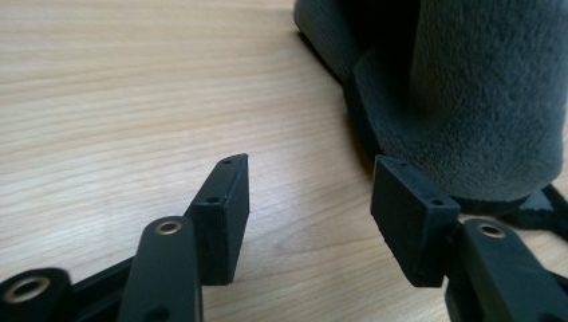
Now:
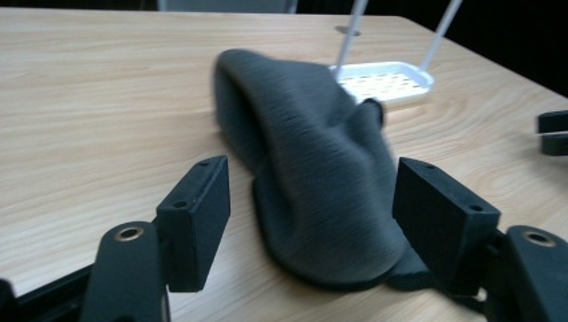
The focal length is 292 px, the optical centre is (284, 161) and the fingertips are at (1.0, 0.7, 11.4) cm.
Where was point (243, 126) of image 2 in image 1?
[335, 18]
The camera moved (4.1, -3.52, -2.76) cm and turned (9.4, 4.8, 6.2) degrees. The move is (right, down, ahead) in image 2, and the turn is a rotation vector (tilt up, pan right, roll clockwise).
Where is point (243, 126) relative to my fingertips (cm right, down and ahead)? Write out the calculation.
Match in image 1: (335, 18)
Lens distortion: small
Without the rotation = (335, 18) rotated by (-9.4, -4.8, -6.2) degrees = (296, 71)
Disparity in y = 71 - 126 = -55 px
Pixels from centre = 71 - 161 = -90 px
Depth = (focal length * move down - pixels from centre * move ahead) / disparity = (292 * (-3.52) - (-90) * (-2.76)) / (-55) = (-1027.84 - 248.4) / (-55) = -1276.24 / (-55) = 23.2 cm
Right of the camera = (x - centre x) * depth / focal length = (243 - 284) * 23.2 / 292 = -3.3 cm
Down from the camera = (y - centre y) * depth / focal length = (126 - 161) * 23.2 / 292 = -2.8 cm
From the fingertips = (right, down, depth) - fingertips = (-3.3, -2.8, 23.2) - (1.0, 0.7, 11.4) = (-4.3, -3.5, 11.8) cm
Between the fingers? no
